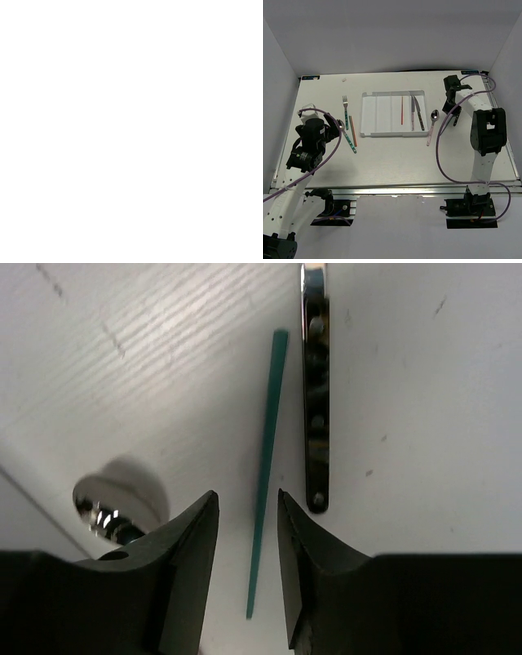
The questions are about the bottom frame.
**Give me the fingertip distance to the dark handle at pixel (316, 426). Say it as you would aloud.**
fifty-three millimetres

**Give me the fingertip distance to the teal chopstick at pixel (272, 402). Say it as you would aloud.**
fifty-four millimetres

